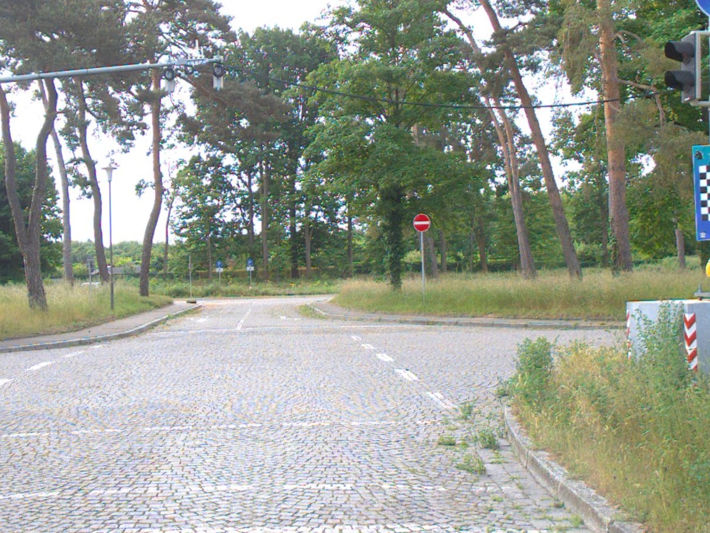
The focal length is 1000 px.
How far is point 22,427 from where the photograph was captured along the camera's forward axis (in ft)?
34.6

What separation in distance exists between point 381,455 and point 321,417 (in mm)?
2292

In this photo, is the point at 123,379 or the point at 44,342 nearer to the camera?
the point at 123,379

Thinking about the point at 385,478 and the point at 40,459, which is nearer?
the point at 385,478

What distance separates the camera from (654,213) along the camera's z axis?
41416 mm

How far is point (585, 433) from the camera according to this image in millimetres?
7853

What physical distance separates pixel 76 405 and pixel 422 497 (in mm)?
6447

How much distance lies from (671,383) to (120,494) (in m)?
3.90

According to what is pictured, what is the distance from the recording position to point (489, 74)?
137 ft

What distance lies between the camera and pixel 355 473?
25.6 ft

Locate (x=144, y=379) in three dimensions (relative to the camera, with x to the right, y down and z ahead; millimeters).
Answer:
(-3221, 1637, 15150)

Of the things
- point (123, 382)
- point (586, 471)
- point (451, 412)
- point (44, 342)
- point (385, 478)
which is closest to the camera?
point (586, 471)

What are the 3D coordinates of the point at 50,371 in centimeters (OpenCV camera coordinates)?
(-512, 169, 1662)

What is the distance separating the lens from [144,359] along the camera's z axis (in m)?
18.5

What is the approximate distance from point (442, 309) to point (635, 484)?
1085 inches

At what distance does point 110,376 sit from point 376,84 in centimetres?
2264

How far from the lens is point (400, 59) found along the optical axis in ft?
136

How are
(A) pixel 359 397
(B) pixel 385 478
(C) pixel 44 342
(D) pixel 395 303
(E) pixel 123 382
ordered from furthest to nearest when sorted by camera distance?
1. (D) pixel 395 303
2. (C) pixel 44 342
3. (E) pixel 123 382
4. (A) pixel 359 397
5. (B) pixel 385 478

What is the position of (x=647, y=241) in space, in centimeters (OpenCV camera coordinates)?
(1210, -99, 4220)

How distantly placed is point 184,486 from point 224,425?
296 centimetres

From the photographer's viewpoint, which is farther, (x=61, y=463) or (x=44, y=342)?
(x=44, y=342)

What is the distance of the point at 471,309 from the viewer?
1286 inches

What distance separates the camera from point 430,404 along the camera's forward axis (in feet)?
38.4
